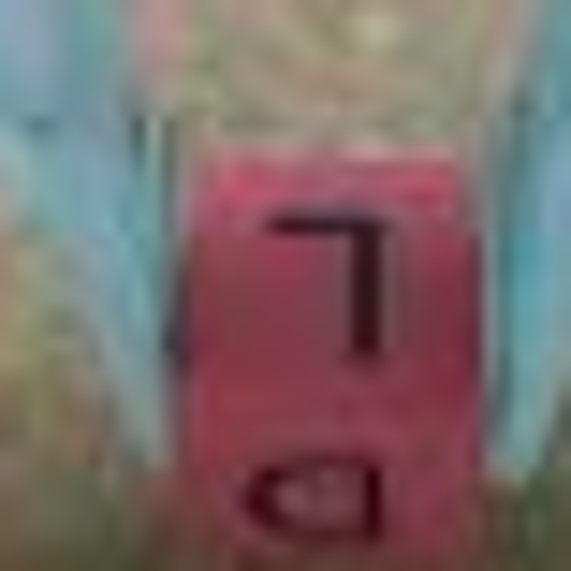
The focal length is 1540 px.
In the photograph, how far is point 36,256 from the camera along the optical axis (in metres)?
0.22

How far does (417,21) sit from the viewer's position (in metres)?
0.25

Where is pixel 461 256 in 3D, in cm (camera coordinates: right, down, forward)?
(2.1, -0.4, 18.6)

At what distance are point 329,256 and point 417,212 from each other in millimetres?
12

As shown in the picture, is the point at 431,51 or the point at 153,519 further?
the point at 431,51

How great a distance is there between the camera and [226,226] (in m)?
0.19

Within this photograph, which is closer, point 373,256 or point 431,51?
point 373,256

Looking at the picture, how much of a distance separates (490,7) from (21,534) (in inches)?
4.55

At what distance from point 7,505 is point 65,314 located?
0.03 meters

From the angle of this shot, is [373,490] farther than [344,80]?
No

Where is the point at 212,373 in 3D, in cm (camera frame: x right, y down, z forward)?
(-0.9, 1.0, 18.0)

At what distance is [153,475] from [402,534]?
3.4 centimetres

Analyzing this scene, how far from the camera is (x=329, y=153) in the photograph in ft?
0.77

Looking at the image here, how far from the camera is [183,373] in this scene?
180 millimetres

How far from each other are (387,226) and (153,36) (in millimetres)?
76

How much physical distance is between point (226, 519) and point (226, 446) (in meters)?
0.01

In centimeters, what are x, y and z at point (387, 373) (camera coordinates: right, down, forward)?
(1.2, 1.0, 17.9)

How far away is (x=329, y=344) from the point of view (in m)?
0.18

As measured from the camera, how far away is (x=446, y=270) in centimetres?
18.5

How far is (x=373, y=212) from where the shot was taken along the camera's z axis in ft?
0.62

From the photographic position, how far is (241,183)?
19.3cm
